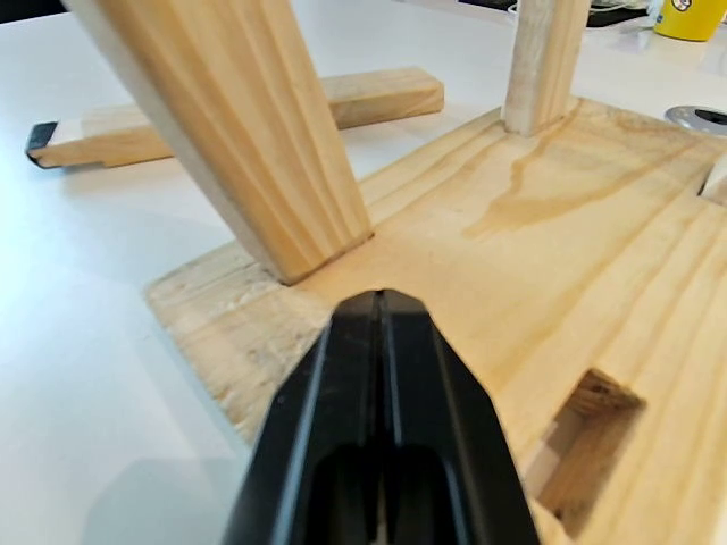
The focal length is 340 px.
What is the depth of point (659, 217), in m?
0.141
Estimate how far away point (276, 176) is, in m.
0.100
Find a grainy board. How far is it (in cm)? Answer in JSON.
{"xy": [561, 250], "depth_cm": 12.6}
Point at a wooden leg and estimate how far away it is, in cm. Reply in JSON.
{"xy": [218, 70], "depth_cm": 8.3}
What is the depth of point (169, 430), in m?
0.094
